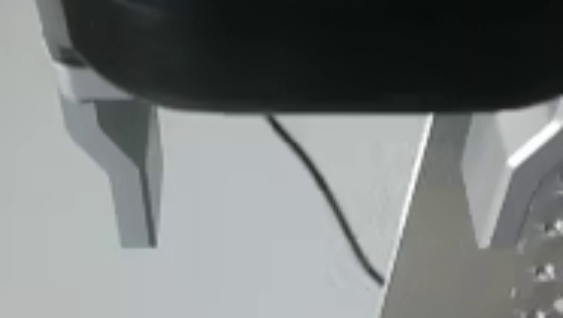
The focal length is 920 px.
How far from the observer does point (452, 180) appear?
0.413m

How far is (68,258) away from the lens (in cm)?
112.1

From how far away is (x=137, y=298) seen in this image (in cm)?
108.3

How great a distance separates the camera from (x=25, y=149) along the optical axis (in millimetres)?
1197
